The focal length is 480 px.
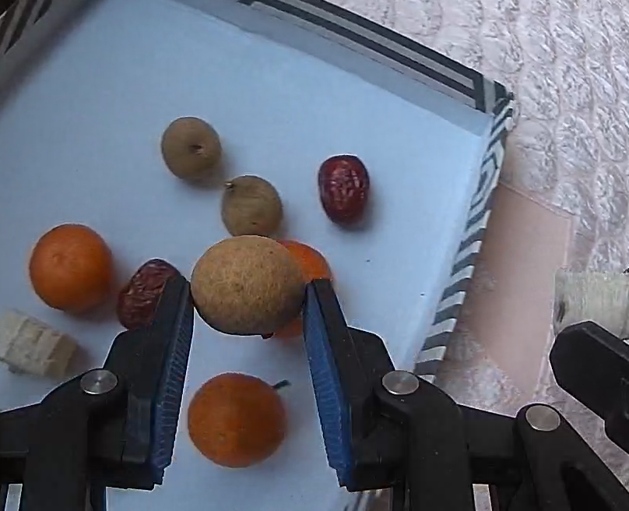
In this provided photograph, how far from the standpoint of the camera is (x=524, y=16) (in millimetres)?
266

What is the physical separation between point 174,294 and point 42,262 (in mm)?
71

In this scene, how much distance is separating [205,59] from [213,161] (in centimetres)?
6.7

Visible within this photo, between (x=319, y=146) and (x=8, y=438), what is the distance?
170 millimetres

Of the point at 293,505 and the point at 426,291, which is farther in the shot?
the point at 426,291

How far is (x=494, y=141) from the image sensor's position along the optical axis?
0.195 m

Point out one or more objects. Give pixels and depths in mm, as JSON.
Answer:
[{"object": "tan round longan", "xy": [248, 285], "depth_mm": 110}]

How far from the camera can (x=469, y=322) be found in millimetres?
195

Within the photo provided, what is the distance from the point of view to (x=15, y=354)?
0.432 feet

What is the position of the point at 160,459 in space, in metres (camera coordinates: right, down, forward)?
(-0.025, 0.036, 0.074)

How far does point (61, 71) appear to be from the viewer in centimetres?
19.6

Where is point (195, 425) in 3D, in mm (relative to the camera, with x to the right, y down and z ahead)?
(-36, 55, 143)

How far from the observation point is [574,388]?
10.1 cm

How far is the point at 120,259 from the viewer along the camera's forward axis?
0.579 feet

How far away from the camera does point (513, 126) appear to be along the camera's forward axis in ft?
0.762

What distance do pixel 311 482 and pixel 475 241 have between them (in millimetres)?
105

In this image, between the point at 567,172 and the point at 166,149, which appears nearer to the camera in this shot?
the point at 166,149

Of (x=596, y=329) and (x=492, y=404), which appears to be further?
(x=492, y=404)
